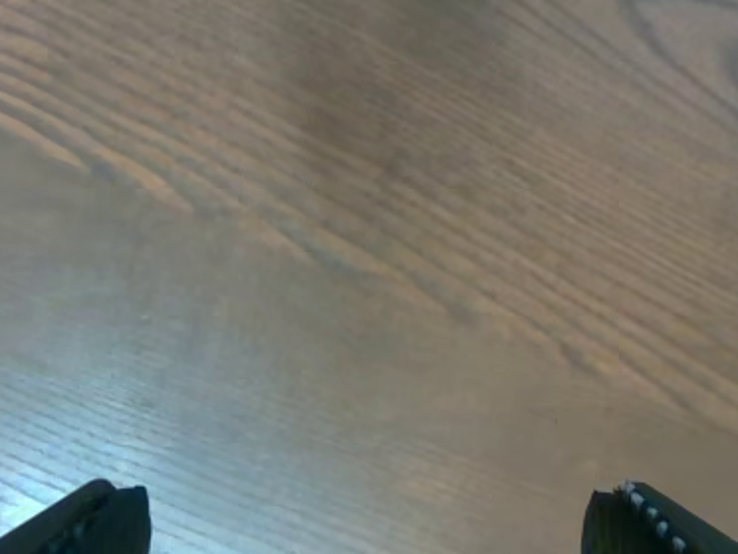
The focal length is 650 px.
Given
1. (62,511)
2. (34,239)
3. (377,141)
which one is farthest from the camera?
(377,141)

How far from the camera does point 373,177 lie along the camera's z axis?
391mm

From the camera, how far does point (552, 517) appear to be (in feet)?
1.337

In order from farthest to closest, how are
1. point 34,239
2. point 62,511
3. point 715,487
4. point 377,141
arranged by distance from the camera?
point 715,487 → point 377,141 → point 34,239 → point 62,511

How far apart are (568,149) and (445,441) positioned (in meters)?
0.203

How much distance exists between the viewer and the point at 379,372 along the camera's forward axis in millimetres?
386

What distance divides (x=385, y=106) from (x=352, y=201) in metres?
0.062

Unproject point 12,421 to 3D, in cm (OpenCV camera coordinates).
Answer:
(-19.0, 7.7, 34.0)

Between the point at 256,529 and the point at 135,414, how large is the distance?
0.095 metres

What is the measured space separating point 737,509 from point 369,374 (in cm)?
27.9

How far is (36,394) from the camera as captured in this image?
0.344 metres

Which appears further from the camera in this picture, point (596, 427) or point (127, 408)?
point (596, 427)

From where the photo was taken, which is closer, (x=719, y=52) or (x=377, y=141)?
(x=377, y=141)

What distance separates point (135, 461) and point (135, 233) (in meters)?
0.126

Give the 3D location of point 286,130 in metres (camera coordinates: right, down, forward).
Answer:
(-0.048, -0.086, 0.380)

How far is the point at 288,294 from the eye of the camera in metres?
0.376

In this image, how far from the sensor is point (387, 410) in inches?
15.21

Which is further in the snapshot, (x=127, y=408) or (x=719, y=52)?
(x=719, y=52)

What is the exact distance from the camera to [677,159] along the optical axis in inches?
17.31

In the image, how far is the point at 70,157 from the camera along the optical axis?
353mm

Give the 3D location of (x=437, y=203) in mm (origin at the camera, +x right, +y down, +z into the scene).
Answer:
(42, -45, 399)

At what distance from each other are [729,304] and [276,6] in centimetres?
35.7

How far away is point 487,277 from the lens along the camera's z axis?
0.404m
